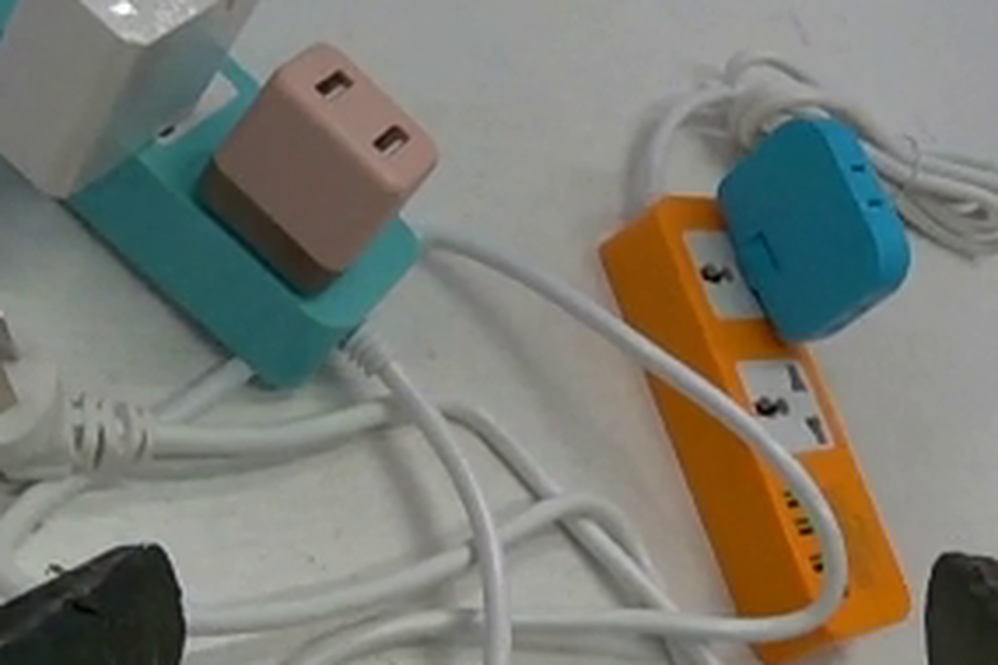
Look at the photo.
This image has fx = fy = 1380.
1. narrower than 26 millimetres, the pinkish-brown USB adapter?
No
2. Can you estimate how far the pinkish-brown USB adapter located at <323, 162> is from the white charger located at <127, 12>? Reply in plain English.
roughly 54 millimetres
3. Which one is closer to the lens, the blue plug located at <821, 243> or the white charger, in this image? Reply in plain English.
The white charger is closer to the camera.
